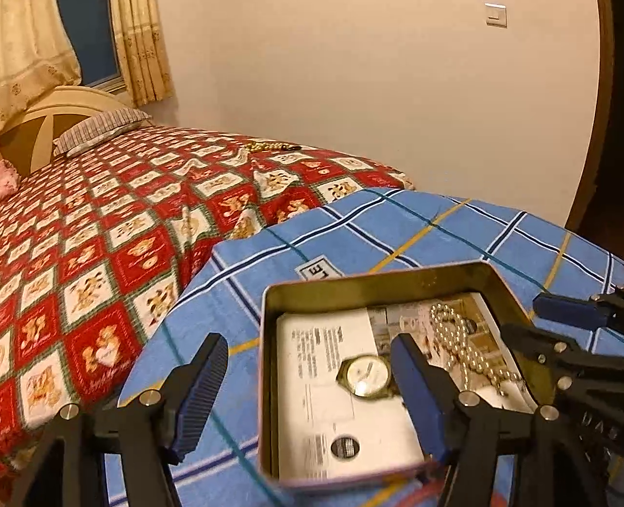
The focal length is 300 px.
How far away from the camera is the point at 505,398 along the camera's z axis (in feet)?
0.563

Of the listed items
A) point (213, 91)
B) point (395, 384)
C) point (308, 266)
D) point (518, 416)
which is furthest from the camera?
point (213, 91)

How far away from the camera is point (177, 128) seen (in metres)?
1.228

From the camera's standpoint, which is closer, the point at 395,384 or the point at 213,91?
the point at 395,384

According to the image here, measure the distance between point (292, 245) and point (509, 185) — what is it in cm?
117.2

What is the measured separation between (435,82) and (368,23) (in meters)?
0.429

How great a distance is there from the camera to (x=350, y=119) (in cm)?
145.1

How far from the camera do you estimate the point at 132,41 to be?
52.45 inches

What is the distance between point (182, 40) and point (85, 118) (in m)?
0.929

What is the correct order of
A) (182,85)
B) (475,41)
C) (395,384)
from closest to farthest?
(395,384)
(475,41)
(182,85)

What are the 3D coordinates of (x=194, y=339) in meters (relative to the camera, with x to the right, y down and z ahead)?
(-0.100, 0.073, 0.234)

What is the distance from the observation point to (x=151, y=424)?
6.1 centimetres

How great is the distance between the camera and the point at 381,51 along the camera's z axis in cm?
112.0

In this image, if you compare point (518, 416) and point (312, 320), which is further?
point (312, 320)

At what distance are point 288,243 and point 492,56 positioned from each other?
3.816 feet

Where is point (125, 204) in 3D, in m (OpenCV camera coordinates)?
(-0.380, -0.103, 0.519)

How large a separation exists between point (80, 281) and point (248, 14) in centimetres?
196.0

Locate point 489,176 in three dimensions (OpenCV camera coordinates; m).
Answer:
(0.771, -0.340, 1.105)

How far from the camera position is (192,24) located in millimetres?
1638

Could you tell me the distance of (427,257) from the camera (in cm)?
30.5

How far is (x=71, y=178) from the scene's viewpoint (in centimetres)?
81.7

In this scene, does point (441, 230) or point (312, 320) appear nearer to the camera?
point (312, 320)

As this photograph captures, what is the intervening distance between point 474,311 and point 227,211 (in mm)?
343
